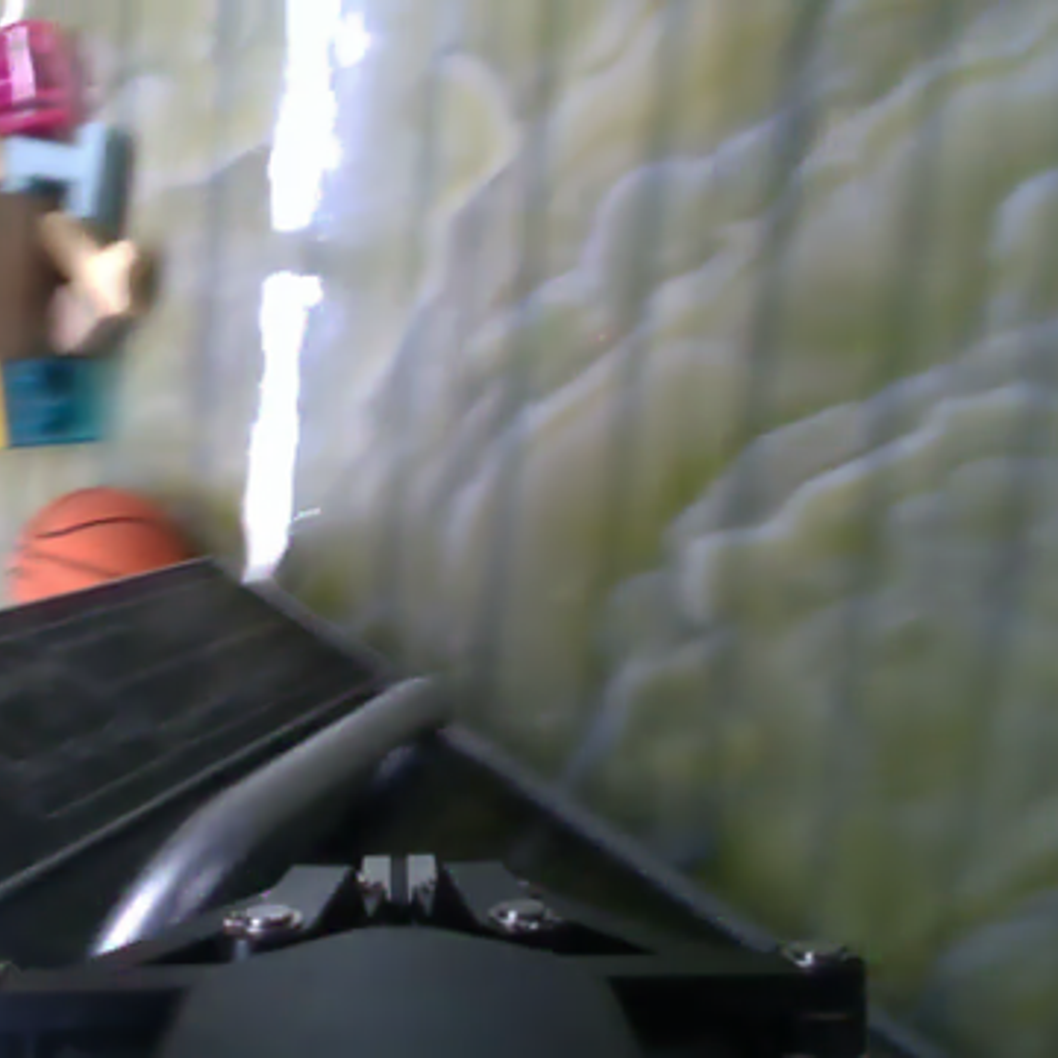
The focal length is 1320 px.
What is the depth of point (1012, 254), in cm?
39.4
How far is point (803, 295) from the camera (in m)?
0.416
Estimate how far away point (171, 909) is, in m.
0.243
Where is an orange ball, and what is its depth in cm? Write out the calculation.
Pixel: (101, 539)
Endpoints: (12, 559), (165, 516)
Size in the image = √((165 - 12)² + (559 - 516)²) = 159 px
True size ≈ 5.4 cm
Depth = focal length × true size / size in the image = 1320 × 5.4 / 159 = 44.8 cm
